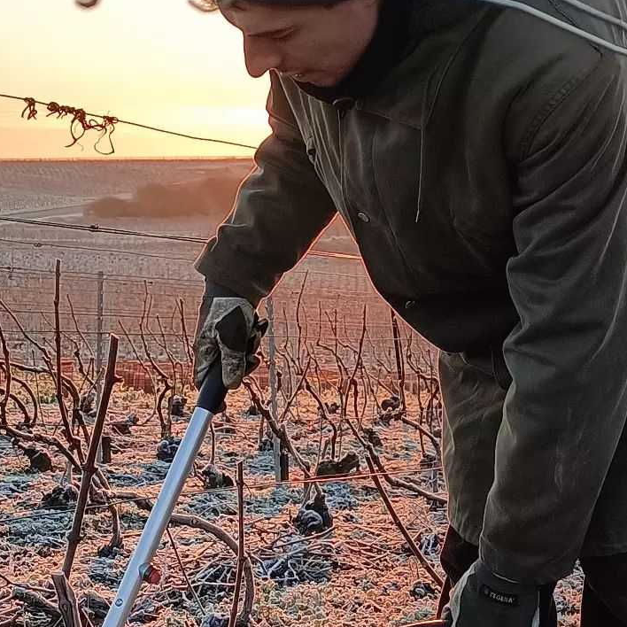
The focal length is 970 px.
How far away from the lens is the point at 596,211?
1484 mm

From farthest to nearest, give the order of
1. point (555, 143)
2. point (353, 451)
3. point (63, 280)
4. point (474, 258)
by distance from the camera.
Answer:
1. point (63, 280)
2. point (353, 451)
3. point (474, 258)
4. point (555, 143)

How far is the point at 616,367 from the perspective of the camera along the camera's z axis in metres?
1.58

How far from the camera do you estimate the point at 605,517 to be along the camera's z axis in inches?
70.7

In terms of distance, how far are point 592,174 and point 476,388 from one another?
0.69m

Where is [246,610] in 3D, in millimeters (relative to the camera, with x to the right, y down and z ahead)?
(-252, 1114, 3640)

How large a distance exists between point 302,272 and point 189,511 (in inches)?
816

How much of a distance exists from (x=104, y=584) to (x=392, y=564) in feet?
4.51

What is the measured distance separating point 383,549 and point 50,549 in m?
1.65

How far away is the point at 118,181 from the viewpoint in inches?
1725

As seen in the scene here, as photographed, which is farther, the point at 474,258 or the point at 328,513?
the point at 328,513

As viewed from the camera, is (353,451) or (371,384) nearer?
(353,451)

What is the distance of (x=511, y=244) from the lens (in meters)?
1.73

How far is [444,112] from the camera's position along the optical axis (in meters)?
1.60

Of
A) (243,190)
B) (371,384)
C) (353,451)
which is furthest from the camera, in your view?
(371,384)

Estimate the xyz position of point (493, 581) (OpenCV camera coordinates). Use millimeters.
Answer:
(315, 469, 1723)

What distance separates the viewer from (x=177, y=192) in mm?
40450

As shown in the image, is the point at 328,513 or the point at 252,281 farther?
the point at 328,513

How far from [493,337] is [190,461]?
674 millimetres

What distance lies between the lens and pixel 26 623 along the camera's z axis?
142 inches

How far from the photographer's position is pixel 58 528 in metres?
5.05

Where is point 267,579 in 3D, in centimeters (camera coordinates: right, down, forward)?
(-21, 120, 436)

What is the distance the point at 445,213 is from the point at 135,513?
4.01m
